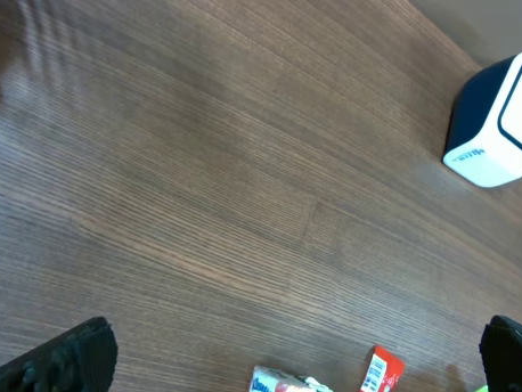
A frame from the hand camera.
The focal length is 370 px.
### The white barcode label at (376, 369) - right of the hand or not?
yes

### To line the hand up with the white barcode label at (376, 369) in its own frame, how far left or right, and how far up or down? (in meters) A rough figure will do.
0.07 meters to the right / 0.21 meters down

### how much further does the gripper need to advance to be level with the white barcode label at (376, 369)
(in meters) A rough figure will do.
approx. 0.16 meters

